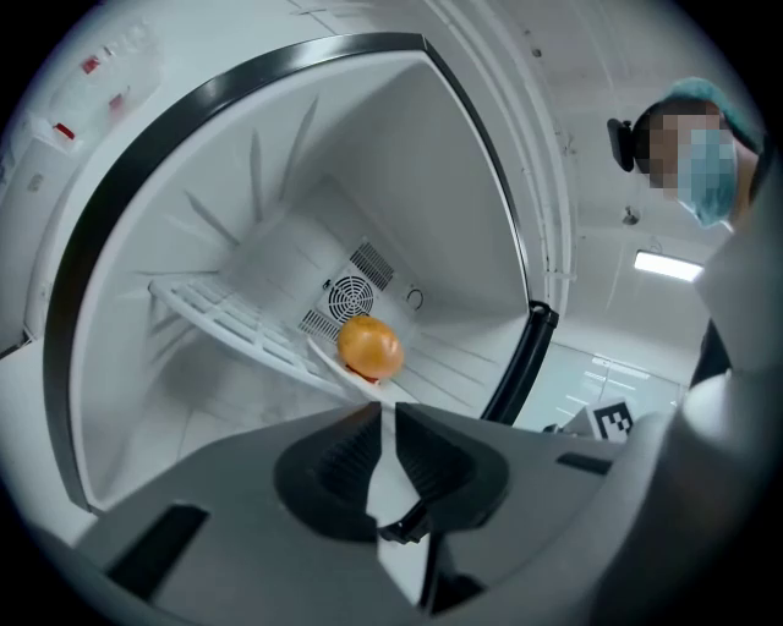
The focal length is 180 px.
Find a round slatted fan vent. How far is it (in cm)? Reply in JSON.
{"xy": [351, 292], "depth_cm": 29.9}
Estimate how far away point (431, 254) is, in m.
0.301
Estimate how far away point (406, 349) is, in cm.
39.9
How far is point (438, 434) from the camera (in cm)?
6.9
